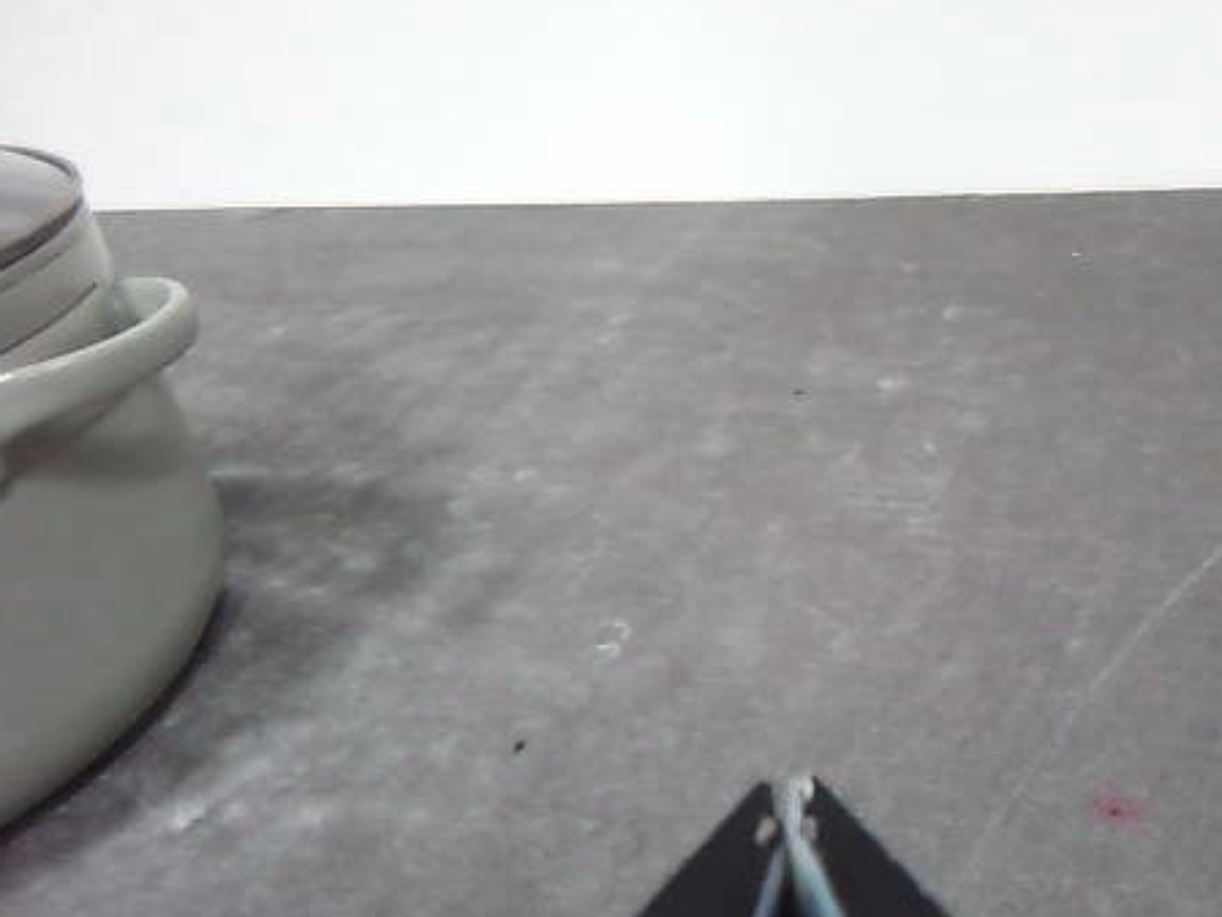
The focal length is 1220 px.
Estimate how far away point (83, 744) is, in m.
0.318
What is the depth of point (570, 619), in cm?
39.1
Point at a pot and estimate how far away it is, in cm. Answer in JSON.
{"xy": [63, 523], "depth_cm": 29.9}
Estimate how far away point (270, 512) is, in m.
0.467
